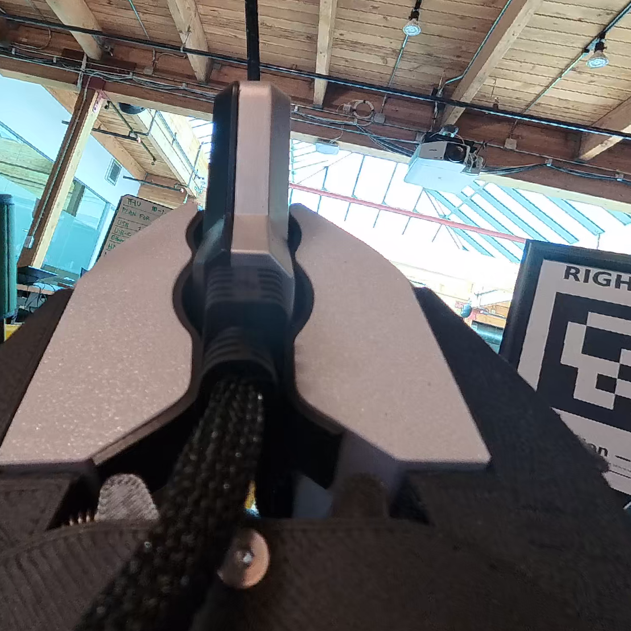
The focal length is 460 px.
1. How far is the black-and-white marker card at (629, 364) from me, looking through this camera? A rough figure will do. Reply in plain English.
Maybe 25 inches.
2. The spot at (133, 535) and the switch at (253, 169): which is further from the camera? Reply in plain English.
The switch at (253, 169) lies farther out.
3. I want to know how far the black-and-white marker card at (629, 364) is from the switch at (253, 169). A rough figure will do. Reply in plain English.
About 26 inches, straight-line.
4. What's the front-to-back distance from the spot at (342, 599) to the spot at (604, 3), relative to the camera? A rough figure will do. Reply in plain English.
Looks like 113 inches.
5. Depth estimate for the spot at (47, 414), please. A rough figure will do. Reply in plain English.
Around 3 inches.
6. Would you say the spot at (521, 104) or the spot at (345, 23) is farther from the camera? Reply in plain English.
I'd go with the spot at (521, 104).
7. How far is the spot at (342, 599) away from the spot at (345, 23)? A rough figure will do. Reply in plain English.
roughly 166 inches
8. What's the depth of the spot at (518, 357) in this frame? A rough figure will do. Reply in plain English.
Looks like 26 inches.
